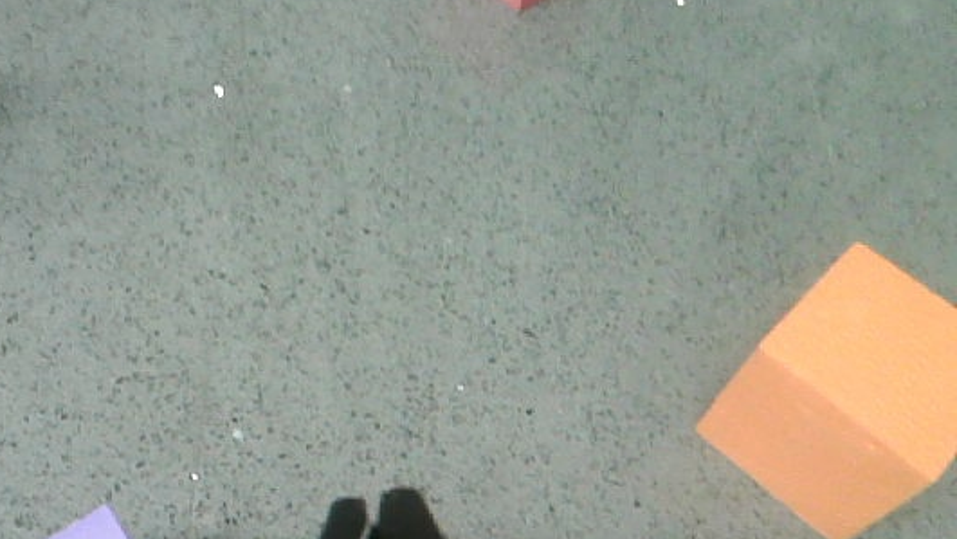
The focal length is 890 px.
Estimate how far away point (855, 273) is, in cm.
28.9
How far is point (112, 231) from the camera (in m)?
0.36
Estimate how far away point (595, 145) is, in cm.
39.7
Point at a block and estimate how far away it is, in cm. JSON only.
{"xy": [838, 413], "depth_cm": 26.6}
